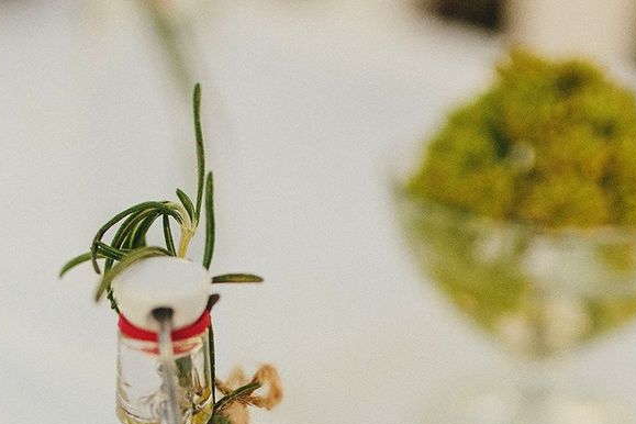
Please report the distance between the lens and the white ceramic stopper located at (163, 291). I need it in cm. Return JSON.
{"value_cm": 34.4}
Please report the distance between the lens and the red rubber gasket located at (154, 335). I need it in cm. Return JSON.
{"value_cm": 35.0}
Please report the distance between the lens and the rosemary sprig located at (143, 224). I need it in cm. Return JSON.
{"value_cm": 36.8}
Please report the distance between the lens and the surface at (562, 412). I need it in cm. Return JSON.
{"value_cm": 58.5}
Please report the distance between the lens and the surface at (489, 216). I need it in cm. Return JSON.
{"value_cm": 51.7}
